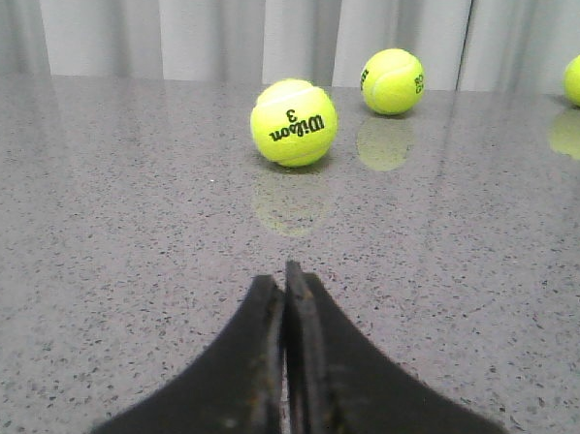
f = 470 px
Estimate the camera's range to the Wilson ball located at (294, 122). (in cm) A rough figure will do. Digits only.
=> 34
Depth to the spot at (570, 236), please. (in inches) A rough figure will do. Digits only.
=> 11
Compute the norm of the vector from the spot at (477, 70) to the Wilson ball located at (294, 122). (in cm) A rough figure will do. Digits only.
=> 38
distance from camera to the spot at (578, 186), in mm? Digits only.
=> 355
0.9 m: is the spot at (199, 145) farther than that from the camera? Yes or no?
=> No
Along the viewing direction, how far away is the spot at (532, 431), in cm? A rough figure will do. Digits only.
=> 17
